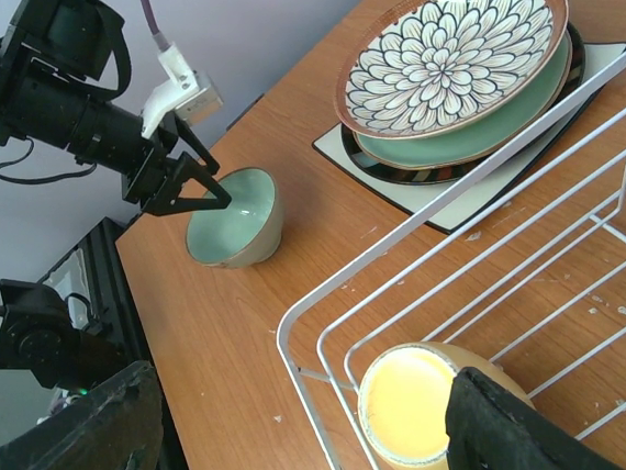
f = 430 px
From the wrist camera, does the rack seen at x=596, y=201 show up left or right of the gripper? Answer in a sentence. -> To center on the rack seen at x=596, y=201, the arm must translate right.
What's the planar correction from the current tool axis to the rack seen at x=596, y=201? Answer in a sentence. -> To center the rack seen at x=596, y=201 on the tool axis, the gripper moves 22 centimeters right and 5 centimeters down.
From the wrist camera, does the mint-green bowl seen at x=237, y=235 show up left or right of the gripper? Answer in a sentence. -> To center on the mint-green bowl seen at x=237, y=235, the arm must translate left.
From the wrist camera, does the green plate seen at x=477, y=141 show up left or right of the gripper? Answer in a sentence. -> To center on the green plate seen at x=477, y=141, the arm must translate right.
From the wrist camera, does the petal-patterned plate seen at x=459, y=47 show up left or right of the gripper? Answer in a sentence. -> To center on the petal-patterned plate seen at x=459, y=47, the arm must translate right.
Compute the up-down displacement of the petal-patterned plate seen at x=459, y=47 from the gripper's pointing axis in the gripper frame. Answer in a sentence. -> From the hand camera's perspective, the petal-patterned plate seen at x=459, y=47 is offset from the gripper centerline by 4 centimeters up.
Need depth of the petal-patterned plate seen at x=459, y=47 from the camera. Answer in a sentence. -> The camera is separated from the petal-patterned plate seen at x=459, y=47 by 41 centimeters.
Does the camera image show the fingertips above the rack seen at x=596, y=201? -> No.
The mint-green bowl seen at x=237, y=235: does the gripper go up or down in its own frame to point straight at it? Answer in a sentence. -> In the gripper's frame, the vertical direction toward the mint-green bowl seen at x=237, y=235 is down.
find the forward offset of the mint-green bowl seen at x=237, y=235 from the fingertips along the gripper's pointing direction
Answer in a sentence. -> The approach-axis offset between the TCP and the mint-green bowl seen at x=237, y=235 is 35 centimeters.
